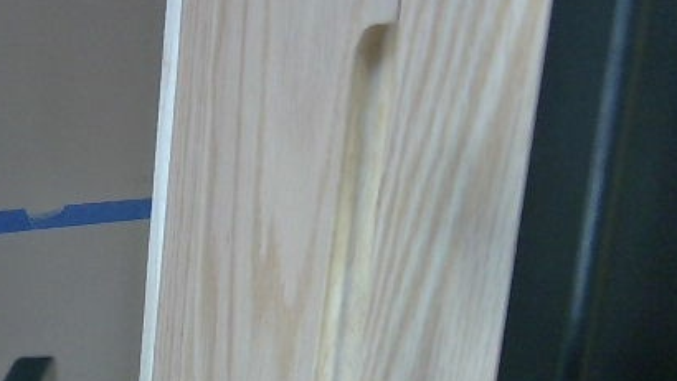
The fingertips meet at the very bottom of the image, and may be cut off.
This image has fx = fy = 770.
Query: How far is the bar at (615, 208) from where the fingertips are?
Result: 71 mm
